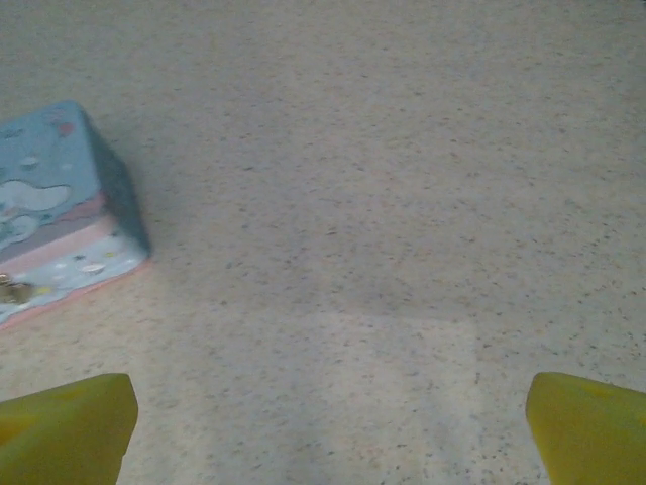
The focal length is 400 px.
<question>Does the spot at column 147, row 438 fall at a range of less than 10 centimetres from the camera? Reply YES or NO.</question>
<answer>NO</answer>
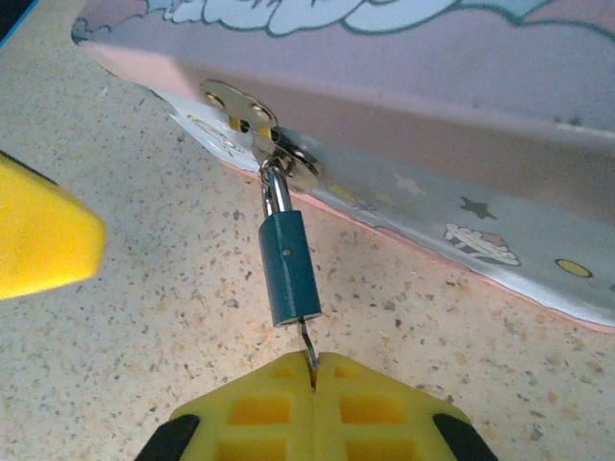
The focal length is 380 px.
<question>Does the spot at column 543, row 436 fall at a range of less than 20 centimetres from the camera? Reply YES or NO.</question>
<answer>YES</answer>
